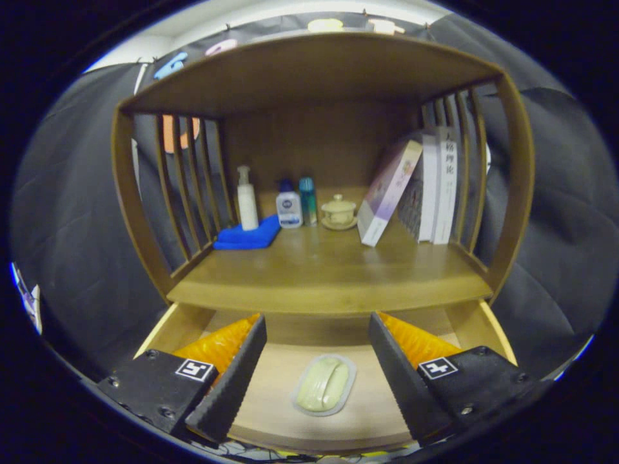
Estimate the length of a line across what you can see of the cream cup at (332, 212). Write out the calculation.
Physical size ≈ 7.9 cm
Edge pixels: (320, 212), (354, 212)
Size in pixels = 354 − 320 = 34 px
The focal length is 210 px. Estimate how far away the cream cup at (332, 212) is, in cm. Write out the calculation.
Depth = focal length × physical size / size in pixels = 210 × 7.9 / 34 = 48.8 cm
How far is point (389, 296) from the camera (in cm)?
25.6
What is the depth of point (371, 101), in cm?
39.4
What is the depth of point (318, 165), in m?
0.489
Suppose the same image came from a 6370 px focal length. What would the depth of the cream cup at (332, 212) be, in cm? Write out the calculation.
Depth = focal length × physical size / size in pixels = 6370 × 7.9 / 34 = 1480.1 cm
